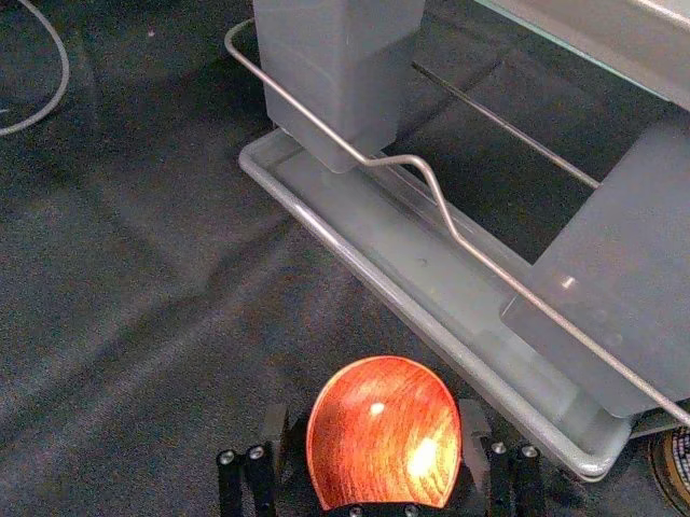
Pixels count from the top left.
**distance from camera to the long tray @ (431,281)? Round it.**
0.22 m

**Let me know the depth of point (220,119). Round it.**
0.28 m

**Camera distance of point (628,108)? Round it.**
0.31 m

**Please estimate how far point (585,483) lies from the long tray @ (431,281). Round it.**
0.11 m

